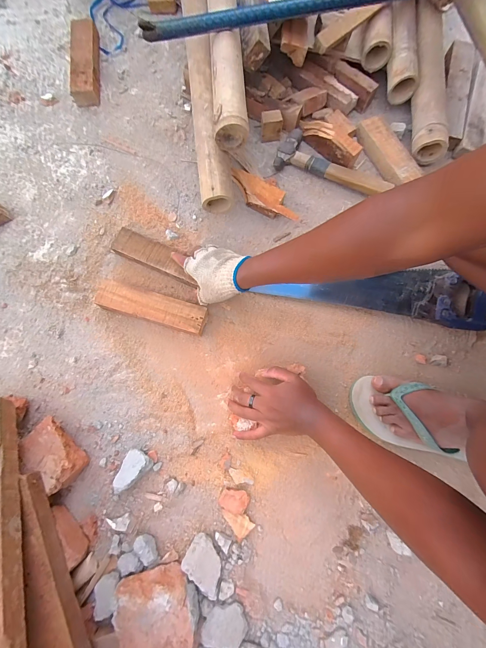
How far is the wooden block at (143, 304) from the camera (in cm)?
57.5
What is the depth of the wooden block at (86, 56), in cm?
72.2
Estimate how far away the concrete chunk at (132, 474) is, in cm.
50.0
